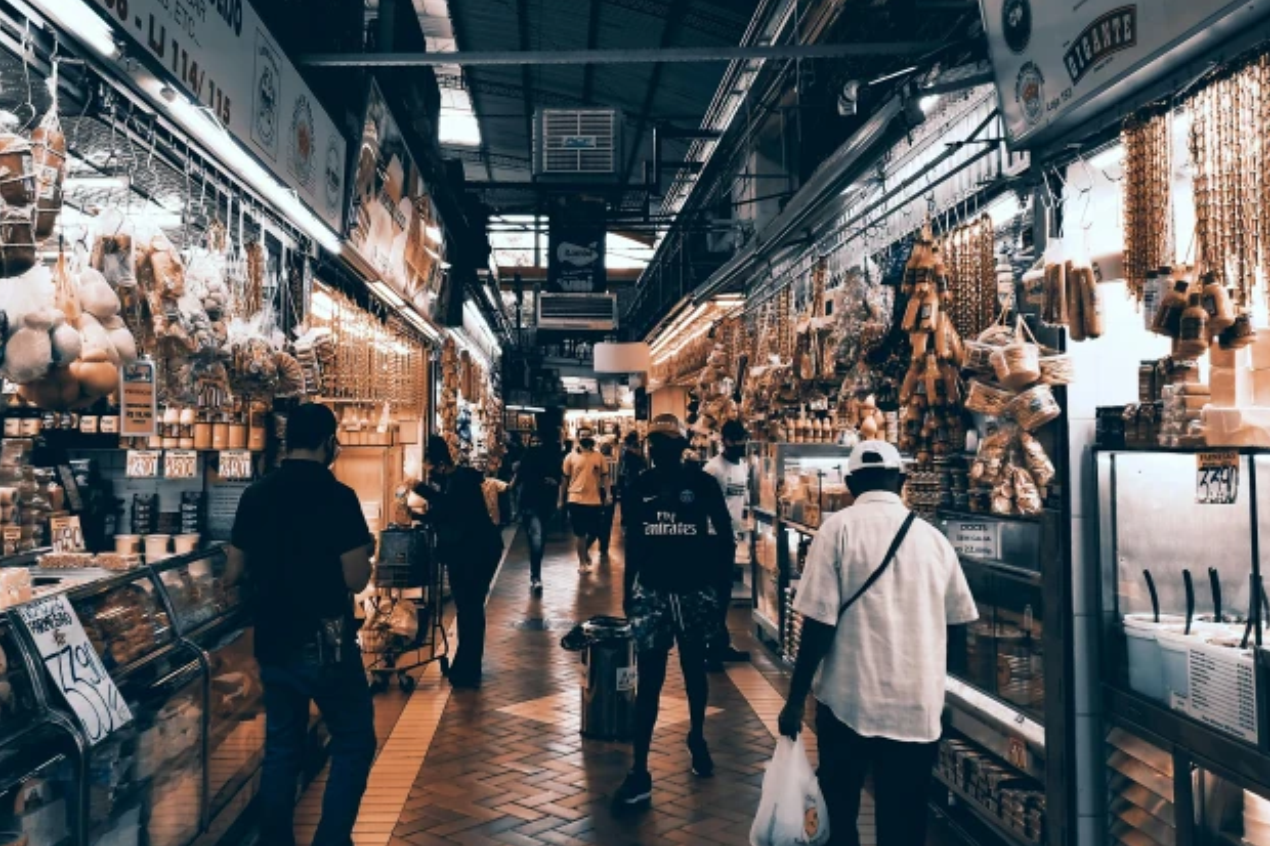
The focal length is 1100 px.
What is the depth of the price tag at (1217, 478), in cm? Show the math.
Edges: (1217, 451), (1217, 504)
Physical size ≈ 17.4 cm
Size in the image = 504 - 451 = 53 px
Depth = focal length * physical size / size in the image = 1100 * 17.4 / 53 = 361.1 cm
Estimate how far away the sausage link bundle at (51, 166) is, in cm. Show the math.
Edges: (47, 109), (52, 234)
Physical size ≈ 34.1 cm
Size in the image = sqrt((52 - 47)^2 + (234 - 109)^2) = 125 px
Depth = focal length * physical size / size in the image = 1100 * 34.1 / 125 = 300.1 cm
